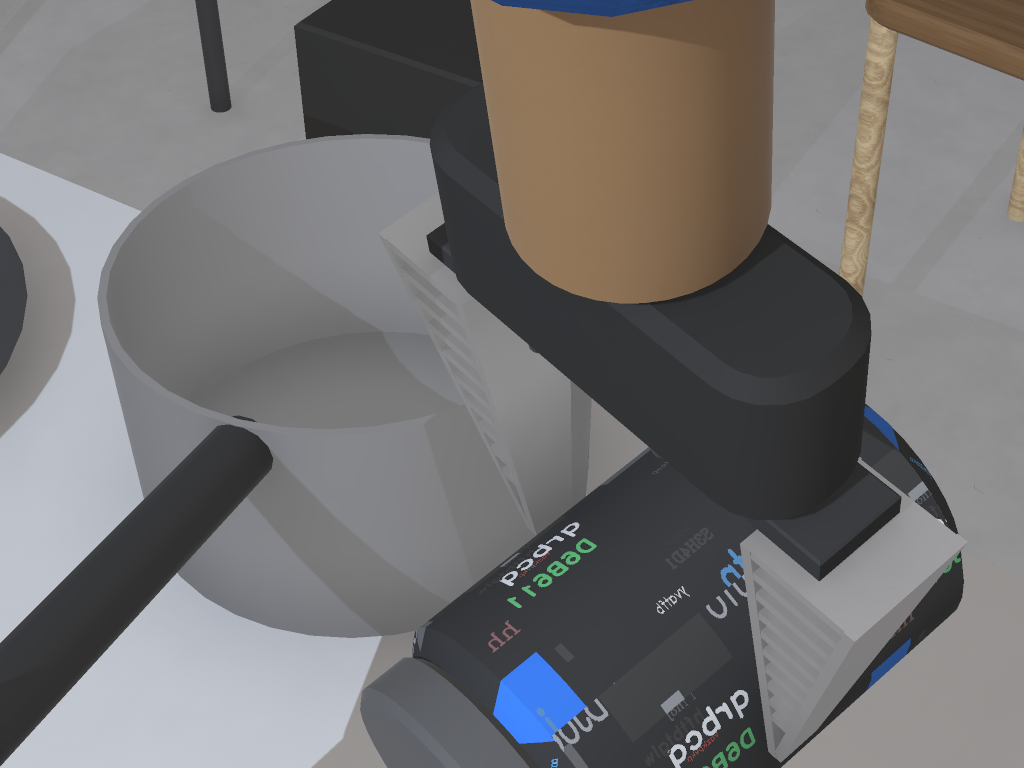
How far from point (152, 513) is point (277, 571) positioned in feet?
0.30

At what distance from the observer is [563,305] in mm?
316

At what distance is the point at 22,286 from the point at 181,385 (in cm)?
9.8

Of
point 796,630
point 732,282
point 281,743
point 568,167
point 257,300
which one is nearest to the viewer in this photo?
point 568,167

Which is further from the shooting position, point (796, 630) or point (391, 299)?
point (391, 299)

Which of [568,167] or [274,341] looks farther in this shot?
[274,341]

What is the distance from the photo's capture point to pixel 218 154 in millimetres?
2362

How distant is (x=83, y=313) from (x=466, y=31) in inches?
39.16

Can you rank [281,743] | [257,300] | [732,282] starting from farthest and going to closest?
[257,300] > [281,743] > [732,282]

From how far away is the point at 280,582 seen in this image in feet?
1.99

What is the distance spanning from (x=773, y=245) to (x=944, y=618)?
162mm

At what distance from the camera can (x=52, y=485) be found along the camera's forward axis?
67.9 centimetres

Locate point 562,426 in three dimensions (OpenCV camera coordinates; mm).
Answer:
(12, 10, 414)

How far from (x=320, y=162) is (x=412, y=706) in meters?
0.34

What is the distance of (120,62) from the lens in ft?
8.35

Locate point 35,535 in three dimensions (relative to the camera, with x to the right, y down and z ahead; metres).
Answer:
(-0.173, 0.055, 0.659)

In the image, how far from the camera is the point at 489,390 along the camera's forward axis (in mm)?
385

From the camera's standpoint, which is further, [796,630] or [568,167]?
[796,630]

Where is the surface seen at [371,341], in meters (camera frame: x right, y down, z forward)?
(-0.057, -0.017, 0.735)

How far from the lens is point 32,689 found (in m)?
0.46

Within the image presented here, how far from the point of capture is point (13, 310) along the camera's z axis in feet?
2.41

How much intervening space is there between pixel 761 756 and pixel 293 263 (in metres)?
0.36

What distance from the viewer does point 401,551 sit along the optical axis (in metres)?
0.59
